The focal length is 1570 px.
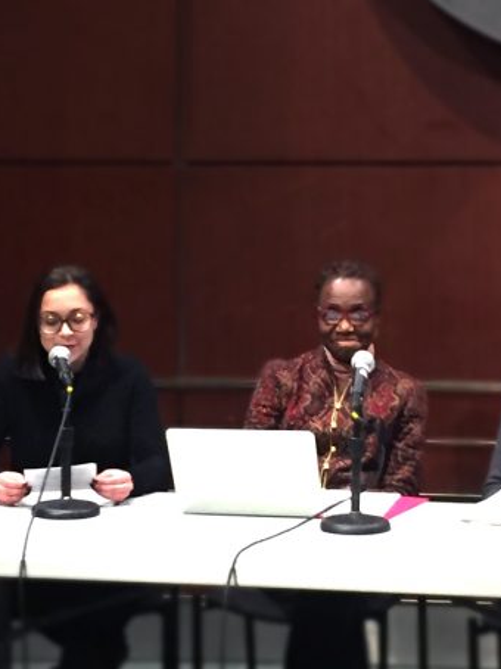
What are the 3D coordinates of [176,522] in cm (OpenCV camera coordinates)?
(-15, 38, 326)

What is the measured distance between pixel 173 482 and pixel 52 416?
0.39 metres

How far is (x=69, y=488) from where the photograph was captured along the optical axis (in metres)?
3.39

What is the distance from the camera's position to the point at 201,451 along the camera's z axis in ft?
10.7

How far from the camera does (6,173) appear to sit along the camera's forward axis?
4711 millimetres

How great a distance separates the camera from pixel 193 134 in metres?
4.65

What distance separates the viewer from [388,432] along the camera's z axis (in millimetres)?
3874

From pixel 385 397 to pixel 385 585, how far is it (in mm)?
1176

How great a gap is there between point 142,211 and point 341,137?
63cm

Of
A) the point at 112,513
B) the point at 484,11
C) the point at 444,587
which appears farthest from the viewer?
the point at 484,11

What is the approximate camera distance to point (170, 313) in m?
4.70

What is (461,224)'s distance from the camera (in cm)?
455

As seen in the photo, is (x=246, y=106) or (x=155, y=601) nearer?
(x=155, y=601)

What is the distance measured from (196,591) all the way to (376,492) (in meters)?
0.83

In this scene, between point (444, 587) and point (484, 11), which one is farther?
point (484, 11)

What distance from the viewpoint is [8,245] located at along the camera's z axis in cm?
473

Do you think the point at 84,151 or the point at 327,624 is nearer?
the point at 327,624

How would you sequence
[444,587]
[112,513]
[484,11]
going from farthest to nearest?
[484,11], [112,513], [444,587]

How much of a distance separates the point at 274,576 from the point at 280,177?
2006 millimetres

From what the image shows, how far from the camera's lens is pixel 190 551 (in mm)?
2954

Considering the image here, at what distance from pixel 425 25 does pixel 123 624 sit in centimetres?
224

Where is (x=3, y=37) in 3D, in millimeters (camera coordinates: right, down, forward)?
(-729, -879, 4669)

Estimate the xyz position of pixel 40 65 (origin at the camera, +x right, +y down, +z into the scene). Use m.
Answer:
(-0.62, -0.80, 4.67)
